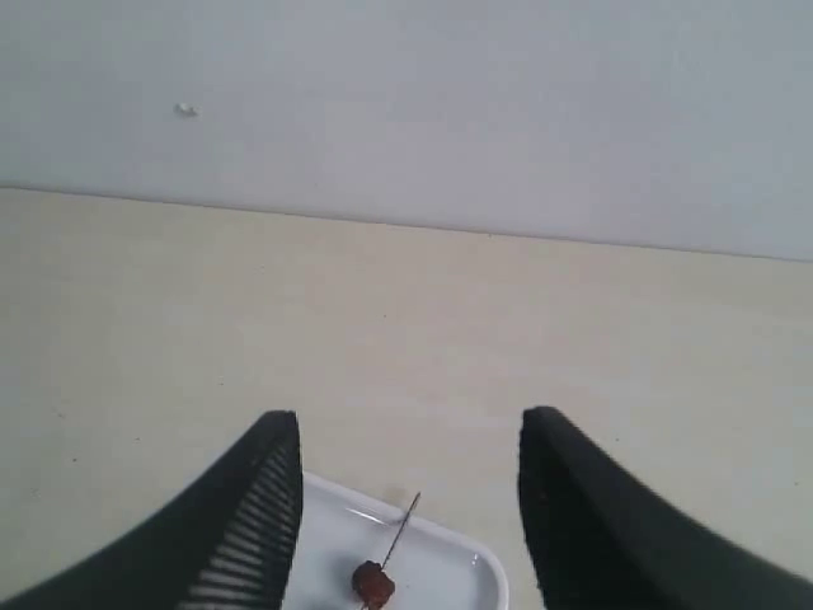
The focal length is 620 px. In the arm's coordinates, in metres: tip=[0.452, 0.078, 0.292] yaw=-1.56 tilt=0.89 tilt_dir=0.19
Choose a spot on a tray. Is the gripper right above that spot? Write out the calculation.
Tray: pixel (438, 568)
Where the gripper would land: (507, 584)
Gap right in the image ≈ -0.043 m
Gap up in the image ≈ 0.009 m
Image right, in the arm's axes = (cos(yaw), sin(yaw)) = (cos(-1.56), sin(-1.56)) = (0.011, -1.000)
Image up, in the arm's axes = (-sin(yaw), cos(yaw)) = (1.000, 0.011)
Move = gap right × image right + gap up × image up = -0.043 × (0.011, -1.000) + 0.009 × (1.000, 0.011) = (0.009, 0.043) m
Target = tip + move = (0.452, 0.078) + (0.009, 0.043) = (0.461, 0.121) m
Length of the move = √(0.009² + 0.043²) = 0.044 m
Lined up (within 0.02 m)? 0.044 ≥ 0.02, so no
